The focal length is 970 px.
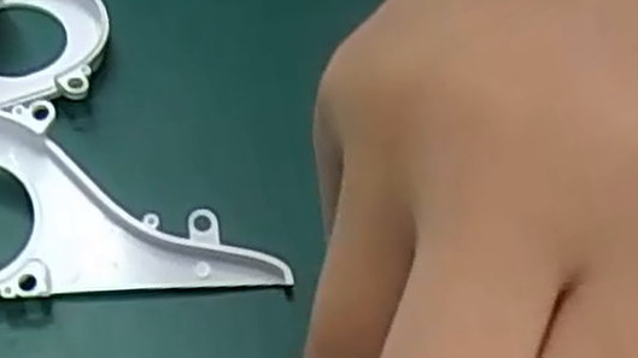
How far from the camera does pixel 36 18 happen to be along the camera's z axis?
0.858 feet

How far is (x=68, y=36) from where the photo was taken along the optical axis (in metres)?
0.259

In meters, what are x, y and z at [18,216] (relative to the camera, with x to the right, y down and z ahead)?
(-0.071, 0.009, 0.223)

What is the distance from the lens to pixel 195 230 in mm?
219

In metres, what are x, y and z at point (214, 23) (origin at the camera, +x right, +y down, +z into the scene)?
(-0.033, -0.049, 0.304)

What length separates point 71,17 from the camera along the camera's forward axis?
261 millimetres

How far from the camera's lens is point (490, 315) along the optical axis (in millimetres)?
121

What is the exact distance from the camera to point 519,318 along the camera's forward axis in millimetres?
121

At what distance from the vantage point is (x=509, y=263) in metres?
0.121

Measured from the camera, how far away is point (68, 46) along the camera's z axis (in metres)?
0.255

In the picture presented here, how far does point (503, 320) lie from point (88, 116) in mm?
152

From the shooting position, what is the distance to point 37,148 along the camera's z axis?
0.220 m

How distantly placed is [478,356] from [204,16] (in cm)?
20.1

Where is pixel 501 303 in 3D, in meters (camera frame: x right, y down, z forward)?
(0.022, 0.015, 0.121)
